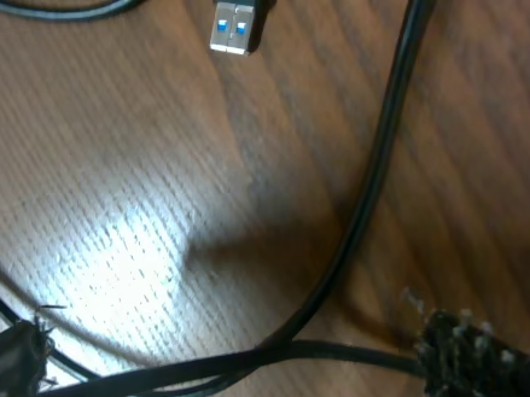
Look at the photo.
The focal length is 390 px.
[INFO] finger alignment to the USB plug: 4 mm right, 70 mm up
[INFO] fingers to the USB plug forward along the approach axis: 60 mm
